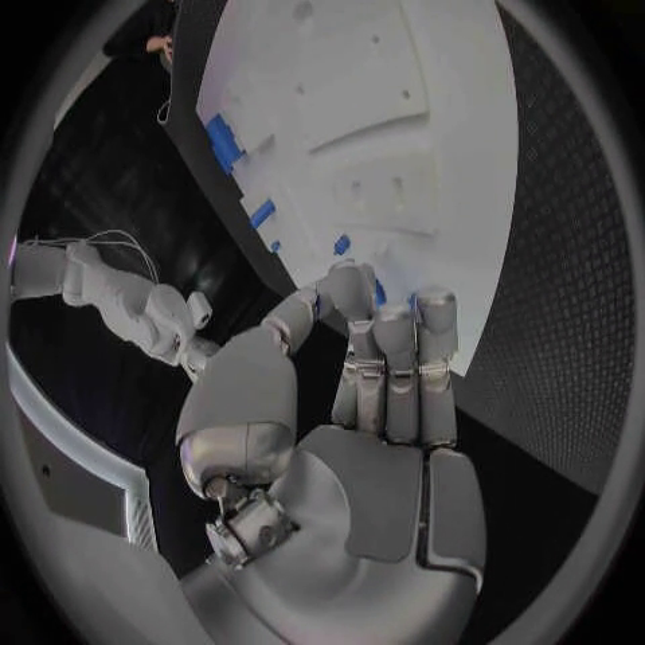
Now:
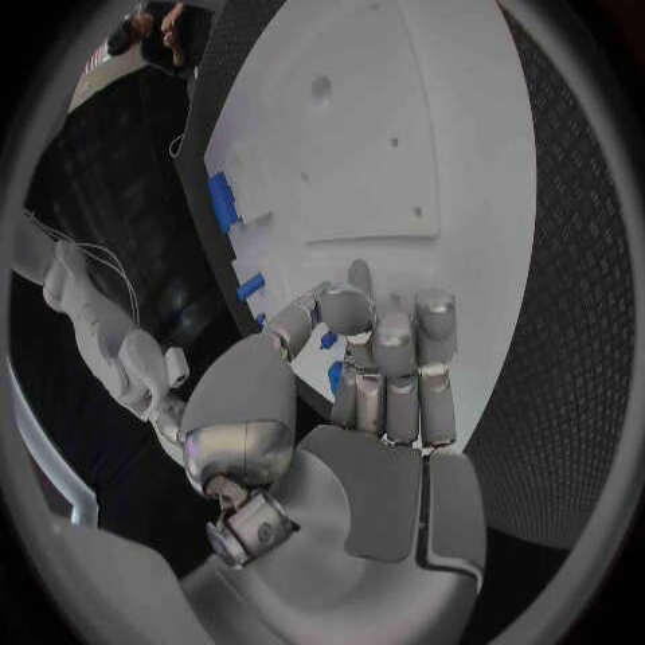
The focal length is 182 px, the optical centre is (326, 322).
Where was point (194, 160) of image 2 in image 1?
[185, 117]
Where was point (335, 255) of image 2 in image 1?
[337, 156]
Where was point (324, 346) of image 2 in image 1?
[337, 249]
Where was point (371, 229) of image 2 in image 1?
[366, 120]
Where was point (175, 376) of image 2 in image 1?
[199, 317]
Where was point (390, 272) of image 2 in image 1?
[389, 156]
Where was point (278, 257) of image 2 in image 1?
[285, 176]
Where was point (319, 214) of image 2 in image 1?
[317, 120]
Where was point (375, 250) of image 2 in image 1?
[373, 141]
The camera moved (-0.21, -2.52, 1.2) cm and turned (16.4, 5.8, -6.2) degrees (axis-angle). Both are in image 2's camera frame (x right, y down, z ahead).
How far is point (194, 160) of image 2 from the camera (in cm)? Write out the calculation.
Match in image 1: (185, 117)
Lens distortion: too large to triangulate
Depth by eye ~ 25.7 cm
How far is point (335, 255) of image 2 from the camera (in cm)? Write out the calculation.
Match in image 1: (337, 156)
Lens distortion: too large to triangulate
Depth by eye ~ 13.6 cm
